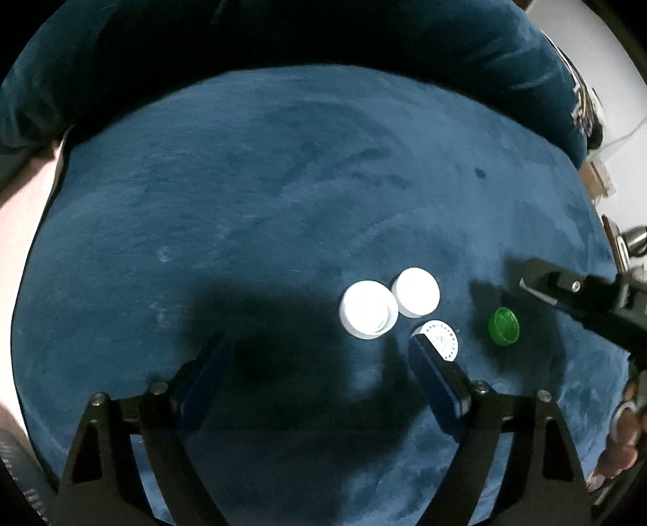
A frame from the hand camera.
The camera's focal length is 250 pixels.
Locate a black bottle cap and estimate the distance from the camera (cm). I can't find the black bottle cap in this picture.
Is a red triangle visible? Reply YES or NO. NO
The surface at (354, 362) — depth? No need to be exact. The distance from the camera to the surface at (354, 362) is 13 centimetres.
Check whether the distance from the camera to the blue velvet seat near (283, 183) is below 11 centimetres. Reply YES or NO. NO
What's the length of the vector from the surface at (311, 228) to the surface at (221, 251)? No need to be exact. A string stretched from the surface at (311, 228) to the surface at (221, 251) would measure 6 centimetres.
